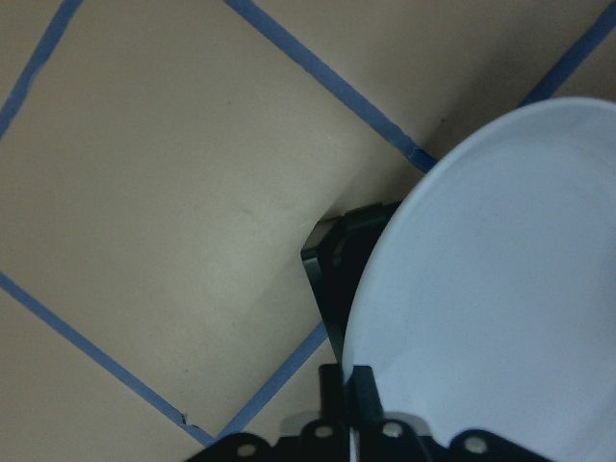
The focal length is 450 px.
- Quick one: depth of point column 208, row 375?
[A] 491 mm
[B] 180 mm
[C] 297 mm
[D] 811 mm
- [C] 297 mm
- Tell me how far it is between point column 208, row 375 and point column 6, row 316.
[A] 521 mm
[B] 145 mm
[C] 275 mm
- [B] 145 mm
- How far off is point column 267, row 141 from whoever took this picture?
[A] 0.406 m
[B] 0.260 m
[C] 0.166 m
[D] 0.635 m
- [B] 0.260 m
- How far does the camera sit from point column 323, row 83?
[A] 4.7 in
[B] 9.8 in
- [B] 9.8 in
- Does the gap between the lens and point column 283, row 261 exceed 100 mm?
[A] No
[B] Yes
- [B] Yes
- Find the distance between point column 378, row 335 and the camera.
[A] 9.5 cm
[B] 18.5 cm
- [B] 18.5 cm
